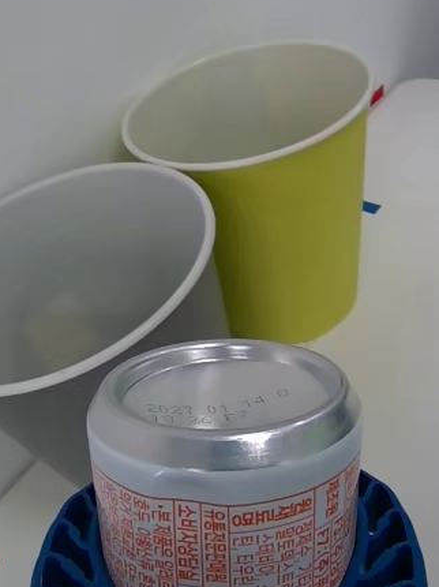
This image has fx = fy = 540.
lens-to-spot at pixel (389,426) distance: 451 mm
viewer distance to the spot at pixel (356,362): 506 mm
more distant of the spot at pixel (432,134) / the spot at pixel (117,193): The spot at pixel (432,134)
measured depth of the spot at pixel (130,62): 471 mm
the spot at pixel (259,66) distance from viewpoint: 518 mm
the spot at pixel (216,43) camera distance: 537 mm
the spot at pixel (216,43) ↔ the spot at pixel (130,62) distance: 110 mm
